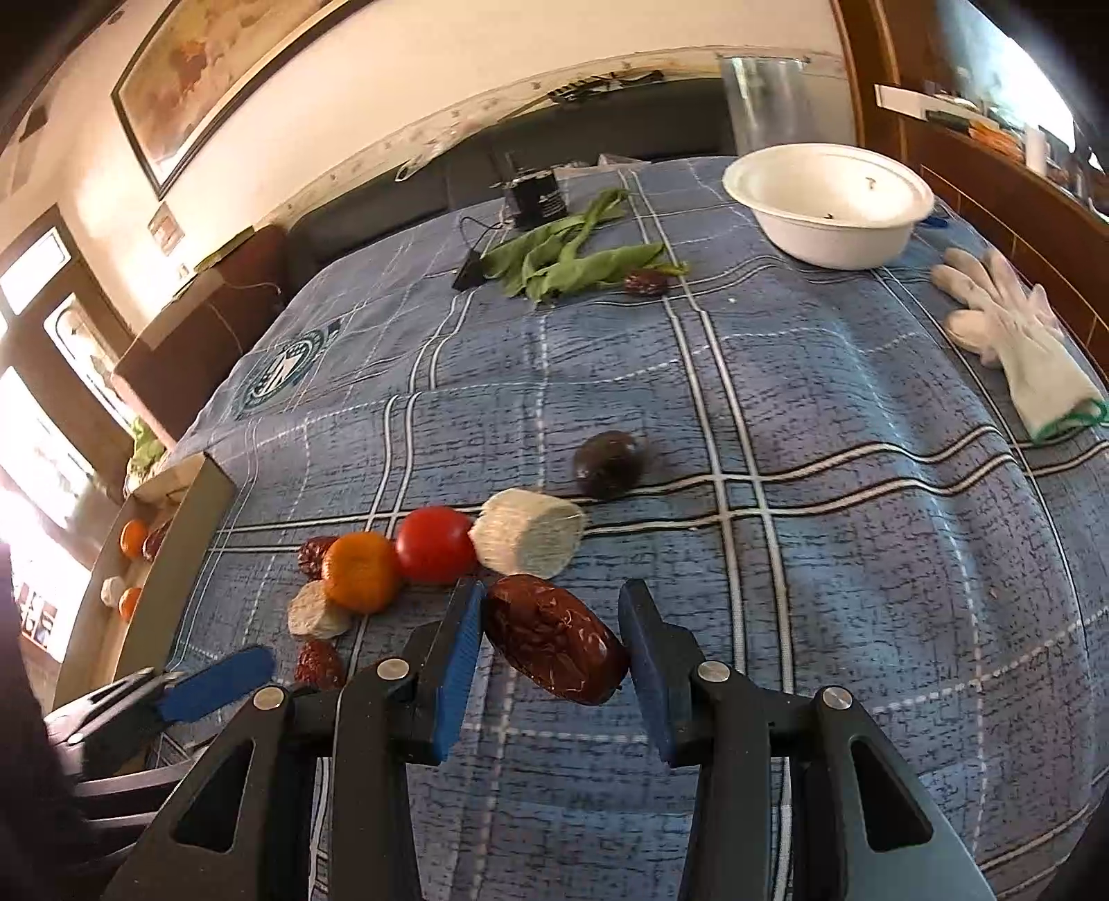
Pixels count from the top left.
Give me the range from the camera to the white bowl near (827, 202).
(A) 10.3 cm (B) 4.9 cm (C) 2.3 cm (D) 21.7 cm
D
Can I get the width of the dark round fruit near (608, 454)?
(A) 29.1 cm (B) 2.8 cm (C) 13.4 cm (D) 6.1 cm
B
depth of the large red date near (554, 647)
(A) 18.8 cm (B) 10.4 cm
B
